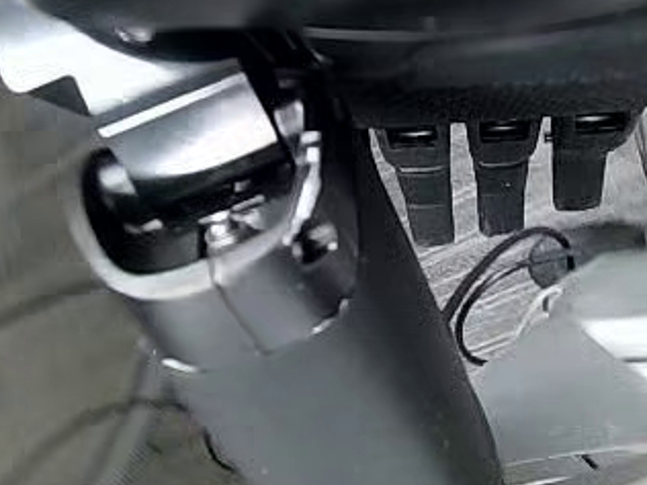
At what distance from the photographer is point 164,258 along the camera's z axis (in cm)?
6.7

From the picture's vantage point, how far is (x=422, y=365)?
82 millimetres

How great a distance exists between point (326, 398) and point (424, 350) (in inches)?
0.61

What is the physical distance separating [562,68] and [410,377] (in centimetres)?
4.2

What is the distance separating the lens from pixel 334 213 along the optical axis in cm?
6.7

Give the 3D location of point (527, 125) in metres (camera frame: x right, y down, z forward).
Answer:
(0.039, -0.022, 0.114)

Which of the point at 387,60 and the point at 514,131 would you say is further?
the point at 514,131

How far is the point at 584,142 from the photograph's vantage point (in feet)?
0.365

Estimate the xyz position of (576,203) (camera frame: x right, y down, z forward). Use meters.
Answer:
(0.063, -0.010, 0.148)

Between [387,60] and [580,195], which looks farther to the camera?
[580,195]

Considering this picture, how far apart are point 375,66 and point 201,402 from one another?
0.146ft

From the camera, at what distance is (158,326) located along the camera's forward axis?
0.069 meters

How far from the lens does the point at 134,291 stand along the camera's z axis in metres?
0.067

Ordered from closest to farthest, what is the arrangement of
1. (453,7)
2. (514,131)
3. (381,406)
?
(453,7) < (381,406) < (514,131)

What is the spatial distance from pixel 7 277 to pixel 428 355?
0.987m

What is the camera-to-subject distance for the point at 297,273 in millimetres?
66

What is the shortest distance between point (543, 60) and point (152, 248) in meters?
0.045

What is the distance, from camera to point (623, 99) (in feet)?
0.244

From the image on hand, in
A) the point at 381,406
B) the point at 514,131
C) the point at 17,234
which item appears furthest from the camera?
the point at 17,234

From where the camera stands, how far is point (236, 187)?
6.8 cm

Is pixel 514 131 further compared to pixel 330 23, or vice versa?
pixel 514 131

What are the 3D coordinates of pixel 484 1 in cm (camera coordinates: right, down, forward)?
(1.3, -1.9, 5.0)

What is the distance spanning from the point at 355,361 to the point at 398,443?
1.9 centimetres
